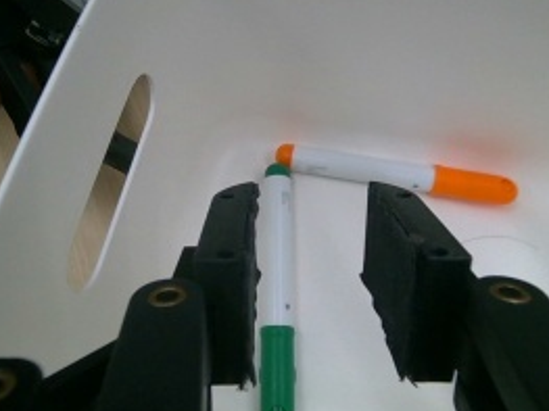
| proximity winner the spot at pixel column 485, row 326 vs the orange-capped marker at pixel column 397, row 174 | the spot at pixel column 485, row 326 |
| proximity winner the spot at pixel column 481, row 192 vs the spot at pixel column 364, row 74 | the spot at pixel column 364, row 74 |
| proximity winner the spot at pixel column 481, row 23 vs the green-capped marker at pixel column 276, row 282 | the spot at pixel column 481, row 23 |
